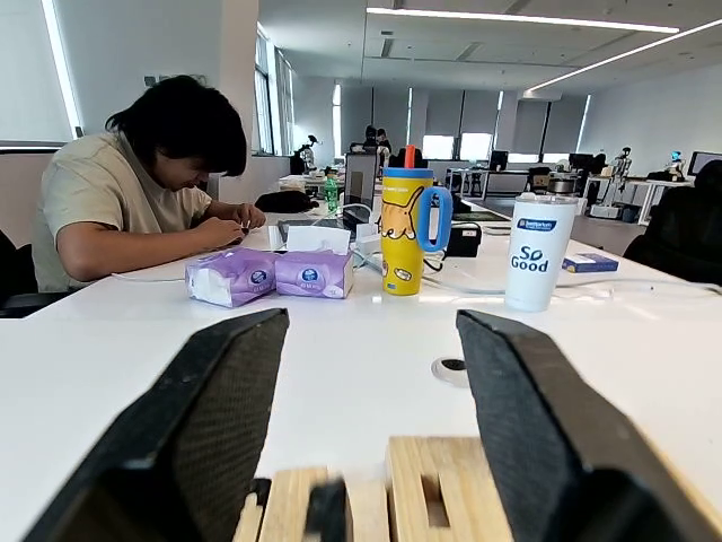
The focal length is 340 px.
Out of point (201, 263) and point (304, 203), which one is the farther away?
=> Point (304, 203) is the farther one.
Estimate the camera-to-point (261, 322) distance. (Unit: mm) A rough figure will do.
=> Roughly 84 mm.
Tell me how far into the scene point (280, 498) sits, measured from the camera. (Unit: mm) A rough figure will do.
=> Roughly 208 mm.
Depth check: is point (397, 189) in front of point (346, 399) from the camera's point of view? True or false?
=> False
